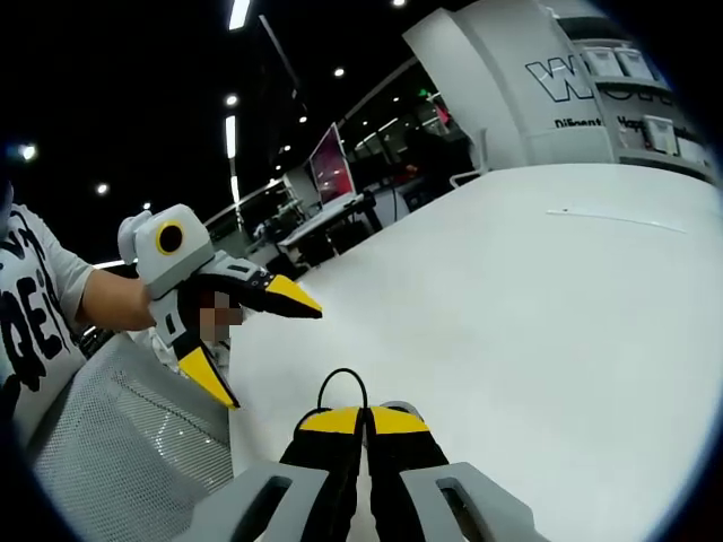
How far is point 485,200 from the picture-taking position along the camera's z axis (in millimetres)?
523

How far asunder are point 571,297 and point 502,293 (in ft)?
0.250

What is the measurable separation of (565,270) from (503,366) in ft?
0.469

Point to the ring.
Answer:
[341, 383]

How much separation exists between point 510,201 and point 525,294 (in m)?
0.352

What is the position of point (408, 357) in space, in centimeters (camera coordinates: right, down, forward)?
(3.9, 6.4, 20.8)

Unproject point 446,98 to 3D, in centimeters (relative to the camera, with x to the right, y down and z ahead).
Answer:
(73.7, -170.4, 157.4)

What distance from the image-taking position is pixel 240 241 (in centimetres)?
378.7

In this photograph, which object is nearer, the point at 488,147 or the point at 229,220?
the point at 488,147

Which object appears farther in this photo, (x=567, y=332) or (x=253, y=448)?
(x=253, y=448)

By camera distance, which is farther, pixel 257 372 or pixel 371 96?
pixel 371 96

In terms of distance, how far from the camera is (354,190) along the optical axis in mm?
614

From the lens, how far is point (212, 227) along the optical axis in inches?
148.66

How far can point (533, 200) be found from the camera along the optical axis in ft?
1.281

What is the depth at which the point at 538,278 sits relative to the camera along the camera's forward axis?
20.7cm

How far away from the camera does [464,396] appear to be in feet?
0.478

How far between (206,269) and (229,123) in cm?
284.0

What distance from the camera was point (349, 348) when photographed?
258 mm
